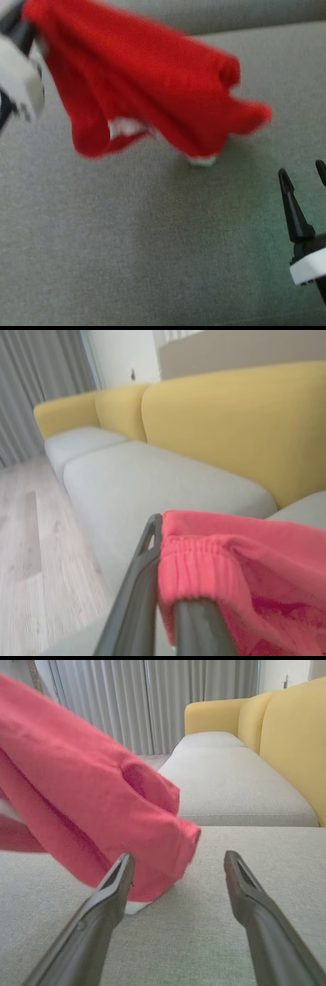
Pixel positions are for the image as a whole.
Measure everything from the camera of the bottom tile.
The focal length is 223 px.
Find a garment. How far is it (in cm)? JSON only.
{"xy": [66, 786], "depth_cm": 19.2}
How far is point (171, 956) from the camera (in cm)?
21.2
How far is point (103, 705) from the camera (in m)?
3.424
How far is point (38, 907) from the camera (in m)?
0.276
